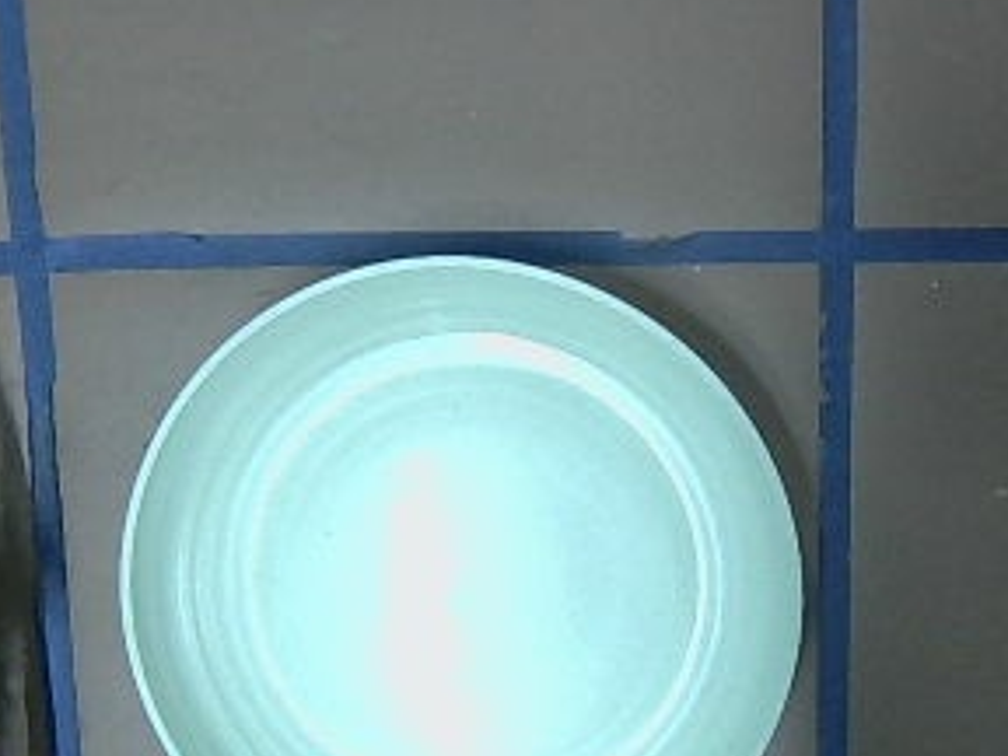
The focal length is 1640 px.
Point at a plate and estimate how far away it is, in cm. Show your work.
Position in the image: (463, 568)
Edges: (120, 591), (799, 591)
Size in the image = 799 - 120 = 679 px
Actual size: about 19.9 cm
Distance = focal length * actual size / size in the image = 1640 * 19.9 / 679 = 48.1 cm
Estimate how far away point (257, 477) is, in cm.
48.6
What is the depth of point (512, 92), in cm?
47.6
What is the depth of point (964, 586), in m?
0.502
